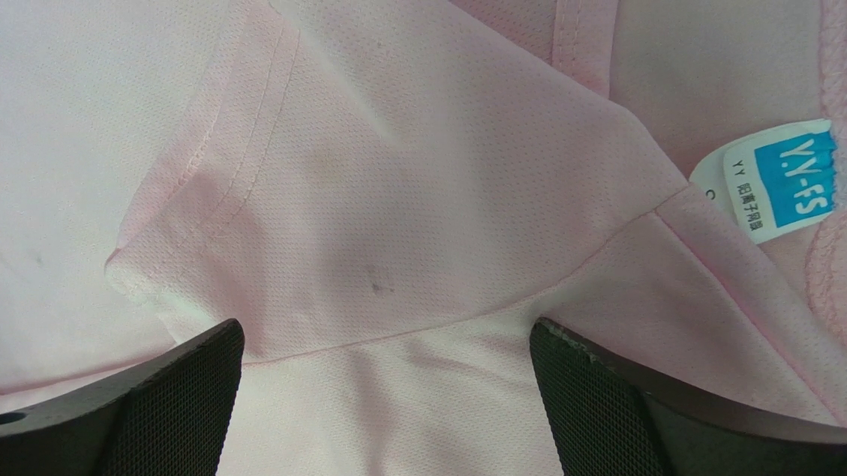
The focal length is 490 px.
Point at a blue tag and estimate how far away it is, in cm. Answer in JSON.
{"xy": [794, 162], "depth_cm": 11.0}
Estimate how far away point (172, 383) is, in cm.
10.1
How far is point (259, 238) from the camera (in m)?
0.166
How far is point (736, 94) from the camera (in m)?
0.110
